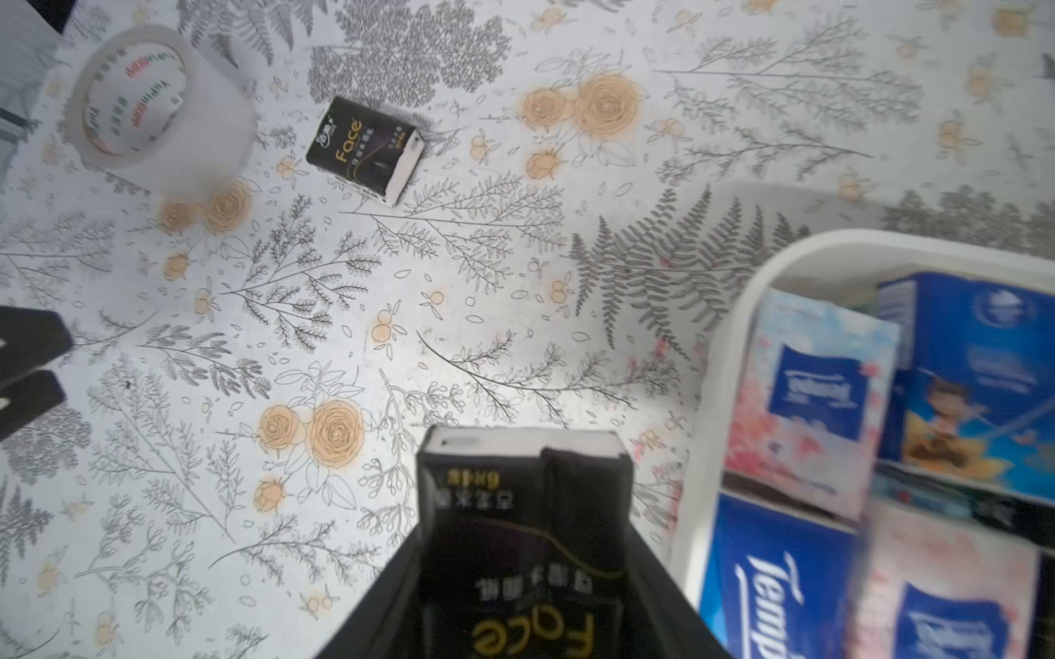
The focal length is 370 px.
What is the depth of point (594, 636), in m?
0.077
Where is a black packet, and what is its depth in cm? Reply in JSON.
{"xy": [368, 147], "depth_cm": 23.6}
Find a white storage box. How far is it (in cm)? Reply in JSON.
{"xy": [837, 264], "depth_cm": 15.9}
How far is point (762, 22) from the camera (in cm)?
23.7
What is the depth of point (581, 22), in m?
0.254
